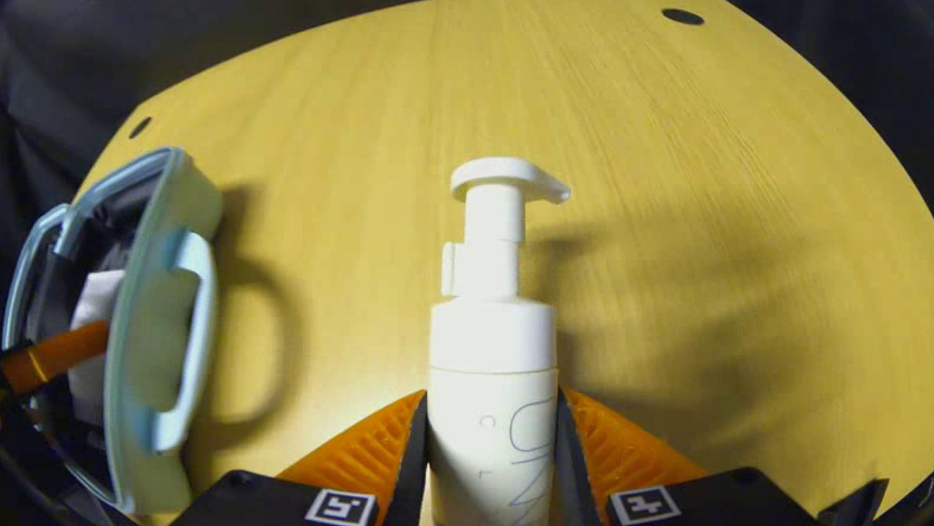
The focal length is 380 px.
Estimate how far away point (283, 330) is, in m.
0.203
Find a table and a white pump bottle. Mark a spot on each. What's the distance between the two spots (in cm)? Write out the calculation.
Table: pixel (706, 208), depth ≈ 21.6 cm
White pump bottle: pixel (493, 398), depth ≈ 10.9 cm
Difference across the image ≈ 15.9 cm
Depth difference = 21.6 - 10.9 = 10.7 cm
Distance = sqrt(difference across the image^2 + depth difference^2) = sqrt(15.9^2 + 10.7^2) = 19.2 cm
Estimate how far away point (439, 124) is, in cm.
28.1
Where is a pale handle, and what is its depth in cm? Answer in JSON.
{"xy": [202, 329], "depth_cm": 14.3}
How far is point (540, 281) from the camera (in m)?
0.204
